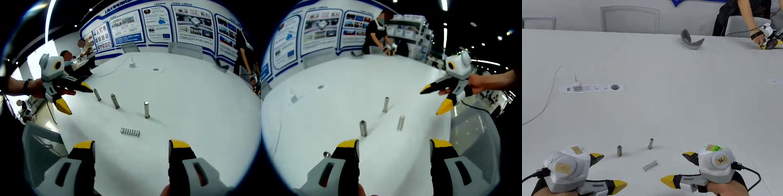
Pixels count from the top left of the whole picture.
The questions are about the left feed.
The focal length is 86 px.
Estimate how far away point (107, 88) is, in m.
0.425
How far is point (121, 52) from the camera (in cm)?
256.8
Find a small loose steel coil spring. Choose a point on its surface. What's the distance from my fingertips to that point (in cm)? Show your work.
Where the fingertips would meet: pixel (134, 140), depth ~ 12.5 cm
Small loose steel coil spring: pixel (130, 131), depth ~ 21.7 cm
Forward = object depth - fingertip depth = 21.7 - 12.5 = 9.2 cm
Right of the fingertips ~ -0.8 cm
Down from the fingertips ~ 1.9 cm
Distance = sqrt(forward**2 + right**2 + down**2) = sqrt(9.2**2 + (-0.8)**2 + 1.9**2) = 9.4 cm
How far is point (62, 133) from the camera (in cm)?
24.4
